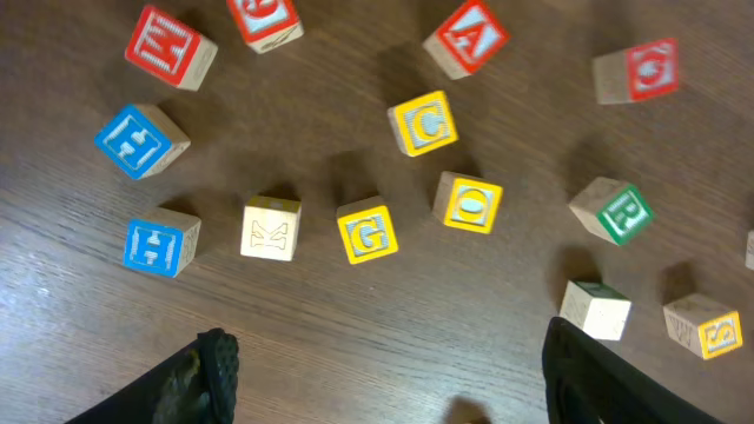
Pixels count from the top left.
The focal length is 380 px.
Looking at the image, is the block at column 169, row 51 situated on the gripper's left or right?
left
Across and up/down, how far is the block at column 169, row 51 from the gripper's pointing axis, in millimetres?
left by 108 millimetres / up by 61 millimetres
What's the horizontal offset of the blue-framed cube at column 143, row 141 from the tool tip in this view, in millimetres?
left by 127 millimetres
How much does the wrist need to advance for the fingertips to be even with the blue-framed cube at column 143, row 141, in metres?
0.13 metres
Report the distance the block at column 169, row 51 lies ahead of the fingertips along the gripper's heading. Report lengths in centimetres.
14 centimetres
